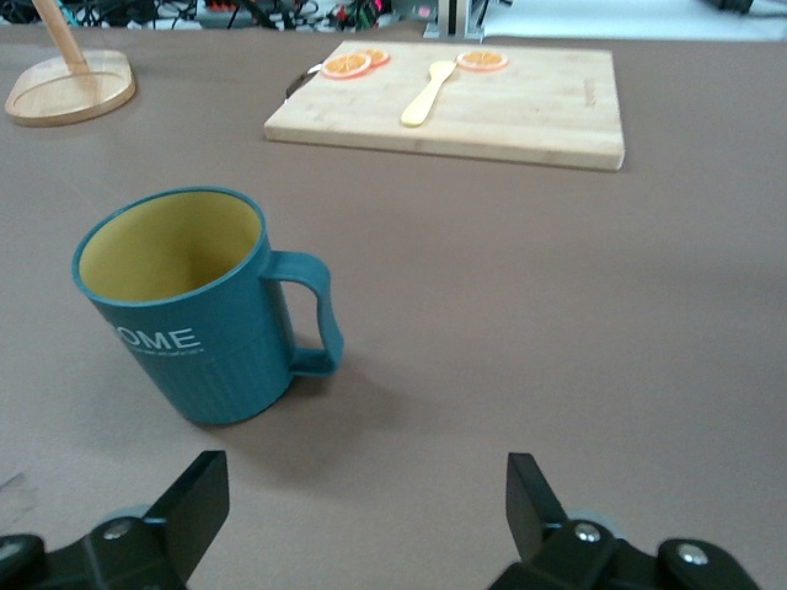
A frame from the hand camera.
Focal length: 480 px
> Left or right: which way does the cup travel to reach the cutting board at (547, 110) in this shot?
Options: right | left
right
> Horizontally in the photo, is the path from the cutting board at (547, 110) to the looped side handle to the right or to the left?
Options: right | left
left
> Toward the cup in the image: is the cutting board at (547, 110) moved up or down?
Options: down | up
down
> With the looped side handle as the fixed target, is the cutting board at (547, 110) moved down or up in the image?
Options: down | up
down
